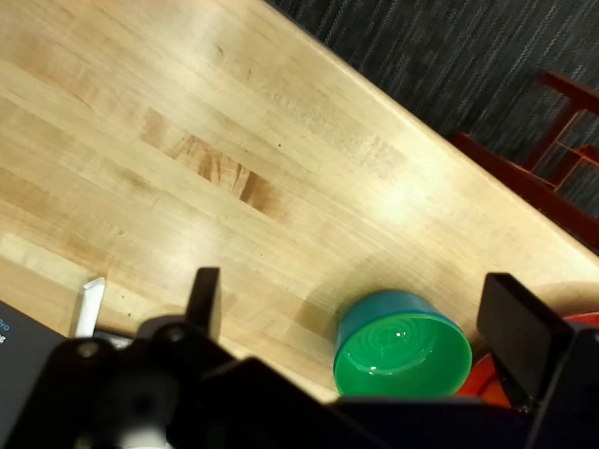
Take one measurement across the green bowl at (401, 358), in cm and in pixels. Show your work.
True size ≈ 11.7 cm
Edges: (336, 341), (470, 347)
Size in the image = √((470 − 336)² + (347 − 341)²) = 134 px
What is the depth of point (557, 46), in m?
1.274
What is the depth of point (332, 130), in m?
0.366
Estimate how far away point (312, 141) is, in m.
0.369
